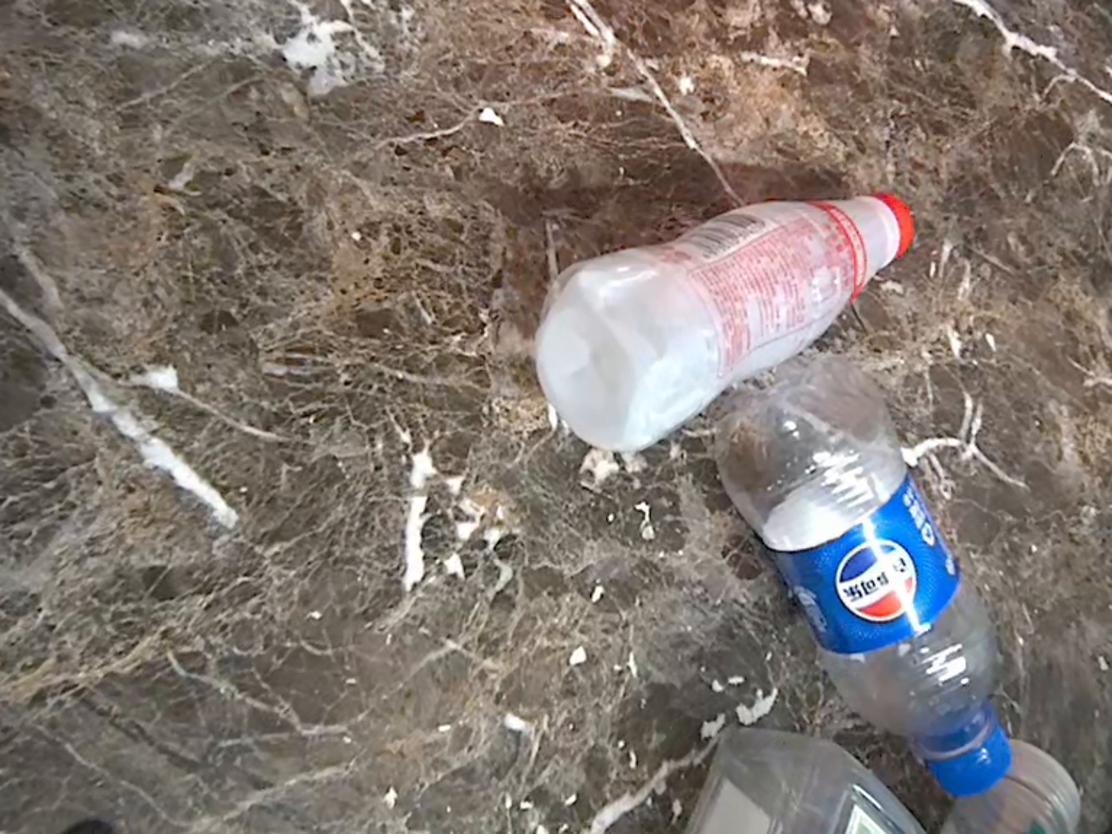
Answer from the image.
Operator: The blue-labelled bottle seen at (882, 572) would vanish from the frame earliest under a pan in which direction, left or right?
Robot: left
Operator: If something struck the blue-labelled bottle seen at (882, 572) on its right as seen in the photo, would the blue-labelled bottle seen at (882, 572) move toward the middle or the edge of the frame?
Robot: the middle
